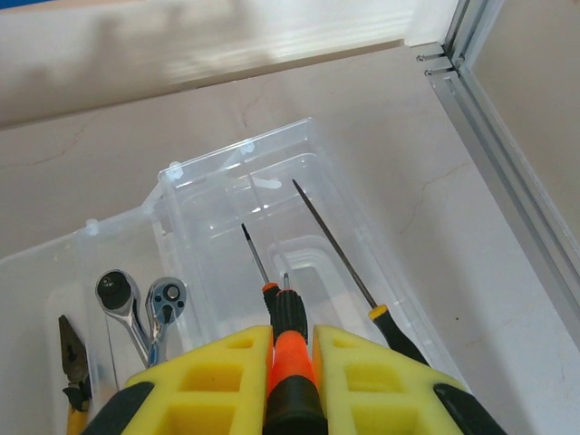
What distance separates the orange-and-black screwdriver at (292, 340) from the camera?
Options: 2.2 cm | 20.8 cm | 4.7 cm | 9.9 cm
9.9 cm

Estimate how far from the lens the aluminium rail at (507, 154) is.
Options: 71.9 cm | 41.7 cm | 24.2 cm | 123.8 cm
41.7 cm

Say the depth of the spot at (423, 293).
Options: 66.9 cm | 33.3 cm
33.3 cm

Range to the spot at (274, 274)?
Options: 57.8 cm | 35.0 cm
35.0 cm

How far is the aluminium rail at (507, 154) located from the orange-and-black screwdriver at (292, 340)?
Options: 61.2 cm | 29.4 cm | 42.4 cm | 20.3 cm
42.4 cm

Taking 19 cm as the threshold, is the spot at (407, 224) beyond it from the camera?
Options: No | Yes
Yes

